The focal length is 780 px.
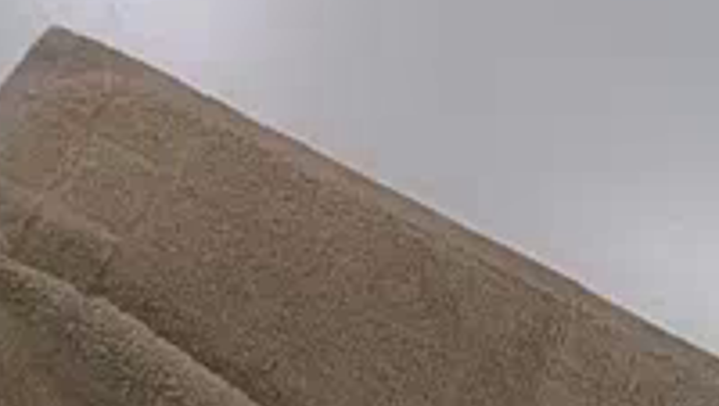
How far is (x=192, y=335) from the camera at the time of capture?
25.2cm

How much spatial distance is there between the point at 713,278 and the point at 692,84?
3.36 inches

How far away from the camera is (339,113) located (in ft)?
0.987

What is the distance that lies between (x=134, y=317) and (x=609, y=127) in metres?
0.200

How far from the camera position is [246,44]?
0.997 feet

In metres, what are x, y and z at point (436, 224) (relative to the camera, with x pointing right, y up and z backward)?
(0.026, -0.008, -0.291)

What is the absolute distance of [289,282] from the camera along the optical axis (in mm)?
270

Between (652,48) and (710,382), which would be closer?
(710,382)

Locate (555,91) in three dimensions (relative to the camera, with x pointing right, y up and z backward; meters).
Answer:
(0.075, 0.044, -0.331)

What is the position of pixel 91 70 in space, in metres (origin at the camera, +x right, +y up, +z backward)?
(-0.100, 0.050, -0.282)

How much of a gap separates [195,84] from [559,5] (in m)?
0.159

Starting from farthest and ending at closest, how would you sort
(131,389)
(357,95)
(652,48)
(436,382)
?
1. (652,48)
2. (357,95)
3. (436,382)
4. (131,389)

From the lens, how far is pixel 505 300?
0.936ft

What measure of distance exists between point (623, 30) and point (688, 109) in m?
0.042

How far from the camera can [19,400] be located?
0.228 meters

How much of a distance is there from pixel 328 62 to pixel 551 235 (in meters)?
0.106

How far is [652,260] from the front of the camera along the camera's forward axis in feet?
1.009

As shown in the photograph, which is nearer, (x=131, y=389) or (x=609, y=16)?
(x=131, y=389)

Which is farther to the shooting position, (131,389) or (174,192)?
(174,192)

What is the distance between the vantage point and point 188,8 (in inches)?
12.00

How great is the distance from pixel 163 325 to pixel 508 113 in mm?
159

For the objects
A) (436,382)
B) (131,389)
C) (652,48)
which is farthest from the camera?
(652,48)

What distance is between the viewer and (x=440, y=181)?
0.299 m
